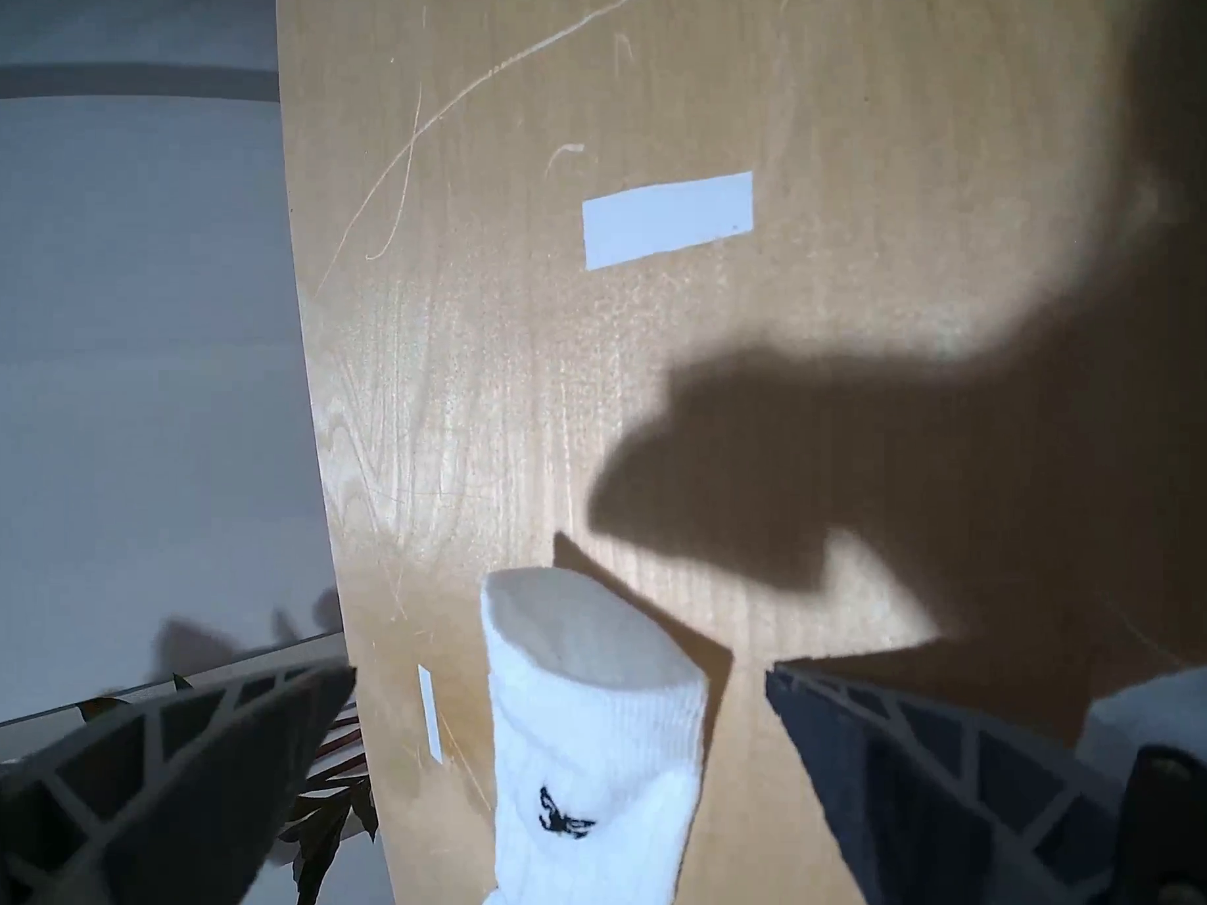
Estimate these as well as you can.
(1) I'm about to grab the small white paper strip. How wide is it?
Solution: 0.5 inches
